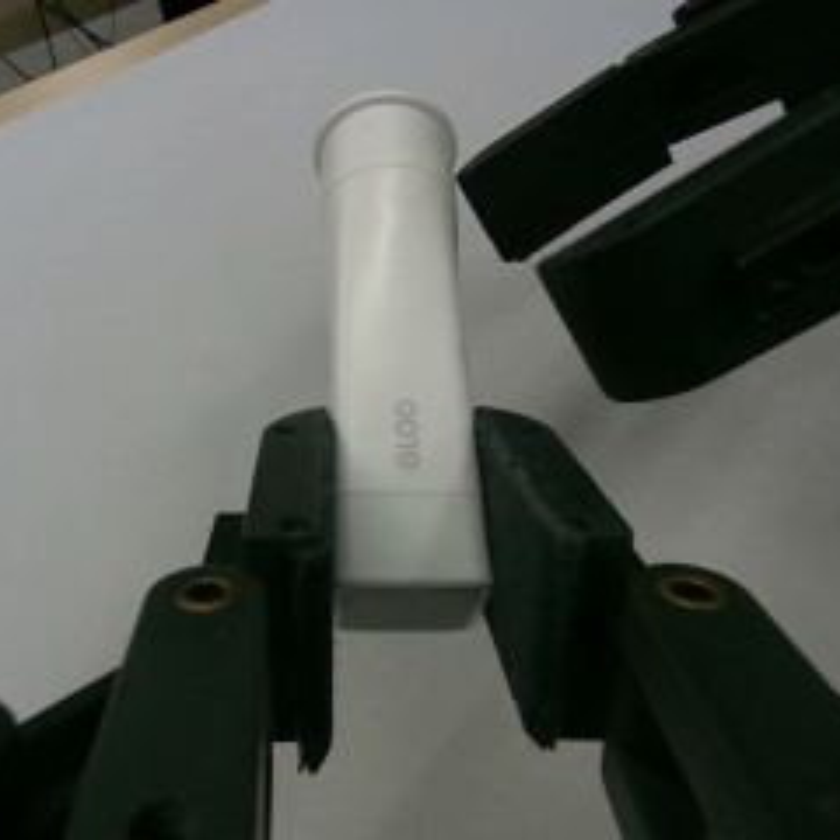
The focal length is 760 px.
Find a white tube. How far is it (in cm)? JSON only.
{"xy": [414, 554], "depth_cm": 8.0}
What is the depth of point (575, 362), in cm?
22.0
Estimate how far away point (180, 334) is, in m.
0.250
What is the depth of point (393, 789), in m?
0.143
